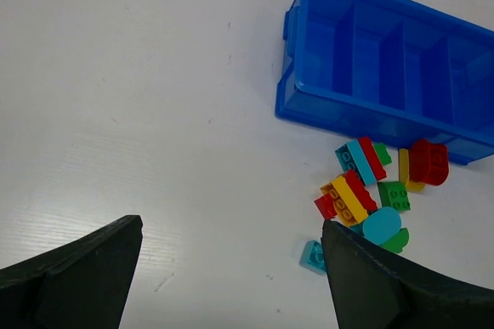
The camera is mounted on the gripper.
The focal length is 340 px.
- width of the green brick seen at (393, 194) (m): 0.037
